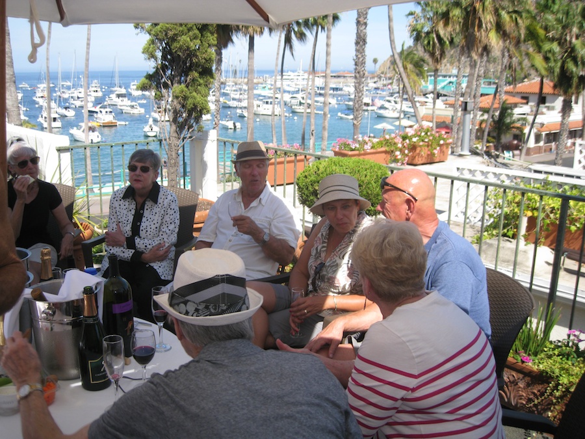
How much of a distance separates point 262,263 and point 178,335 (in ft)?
5.92

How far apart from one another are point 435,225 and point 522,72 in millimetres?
40098

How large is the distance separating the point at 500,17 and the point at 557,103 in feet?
148

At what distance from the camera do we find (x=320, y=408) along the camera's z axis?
1.17m

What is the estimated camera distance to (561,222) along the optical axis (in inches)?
120

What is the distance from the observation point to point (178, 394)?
115cm

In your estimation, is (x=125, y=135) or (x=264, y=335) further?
(x=125, y=135)

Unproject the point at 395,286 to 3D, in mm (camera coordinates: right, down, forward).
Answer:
(353, 230, 1696)

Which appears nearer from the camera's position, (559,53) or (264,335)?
(264,335)

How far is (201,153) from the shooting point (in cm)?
630

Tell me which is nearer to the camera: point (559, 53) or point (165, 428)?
point (165, 428)

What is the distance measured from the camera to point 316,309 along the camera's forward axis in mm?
2621

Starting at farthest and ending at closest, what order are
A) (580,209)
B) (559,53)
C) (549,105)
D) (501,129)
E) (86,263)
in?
1. (549,105)
2. (501,129)
3. (559,53)
4. (580,209)
5. (86,263)

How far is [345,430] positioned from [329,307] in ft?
4.49

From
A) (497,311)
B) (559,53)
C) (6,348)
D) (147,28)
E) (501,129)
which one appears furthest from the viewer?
(501,129)

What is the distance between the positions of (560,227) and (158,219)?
2.58 meters

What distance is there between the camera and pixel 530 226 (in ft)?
17.6

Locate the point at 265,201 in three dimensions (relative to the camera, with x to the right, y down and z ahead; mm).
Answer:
(-178, -116, 3271)

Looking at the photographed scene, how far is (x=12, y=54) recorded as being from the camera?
773 centimetres

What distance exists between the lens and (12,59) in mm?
7766

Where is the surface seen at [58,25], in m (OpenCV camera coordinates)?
(-1.85, -1.53, 3.91)

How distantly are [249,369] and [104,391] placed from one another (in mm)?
752

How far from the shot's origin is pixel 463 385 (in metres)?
1.49
